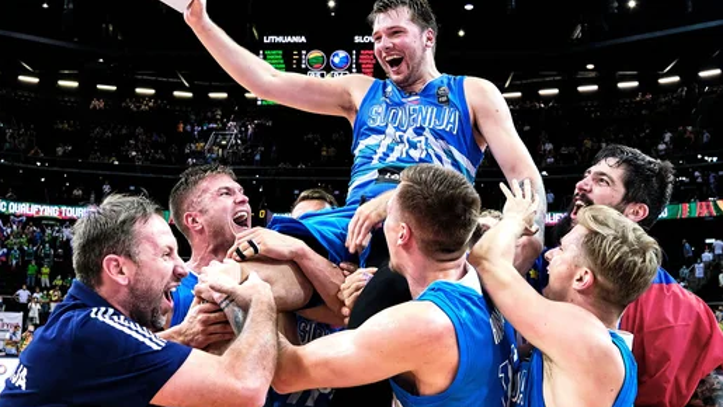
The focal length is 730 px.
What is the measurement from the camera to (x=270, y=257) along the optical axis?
9.72 feet

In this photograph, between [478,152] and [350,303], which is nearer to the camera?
[350,303]

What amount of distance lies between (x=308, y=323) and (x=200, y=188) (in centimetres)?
102

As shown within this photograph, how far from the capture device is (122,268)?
2.89 metres

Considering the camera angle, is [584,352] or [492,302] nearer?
[584,352]

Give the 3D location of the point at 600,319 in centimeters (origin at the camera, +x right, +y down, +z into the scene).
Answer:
(86, 42, 263)

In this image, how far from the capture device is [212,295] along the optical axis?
2.69 metres

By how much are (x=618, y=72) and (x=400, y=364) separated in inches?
1450

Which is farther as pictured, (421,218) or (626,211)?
(626,211)

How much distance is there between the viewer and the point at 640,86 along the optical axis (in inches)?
1443

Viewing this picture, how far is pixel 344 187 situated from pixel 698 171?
1630 centimetres

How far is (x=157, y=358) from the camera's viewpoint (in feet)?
8.29

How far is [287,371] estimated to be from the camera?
8.17 feet

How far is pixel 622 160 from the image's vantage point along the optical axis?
366cm

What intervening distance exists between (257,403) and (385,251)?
3.96ft

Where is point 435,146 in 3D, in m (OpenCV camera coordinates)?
(0.36, -0.28, 3.60)

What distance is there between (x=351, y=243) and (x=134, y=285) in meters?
0.91

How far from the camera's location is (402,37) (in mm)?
3659

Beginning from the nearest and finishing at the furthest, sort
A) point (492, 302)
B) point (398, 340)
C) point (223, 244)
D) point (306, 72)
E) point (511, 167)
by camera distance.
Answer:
point (398, 340), point (492, 302), point (511, 167), point (223, 244), point (306, 72)

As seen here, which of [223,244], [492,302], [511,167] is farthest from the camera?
[223,244]

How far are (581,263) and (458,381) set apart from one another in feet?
2.09

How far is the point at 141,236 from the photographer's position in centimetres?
289

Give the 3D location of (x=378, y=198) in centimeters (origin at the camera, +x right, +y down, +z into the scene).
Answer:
(7, -2, 315)
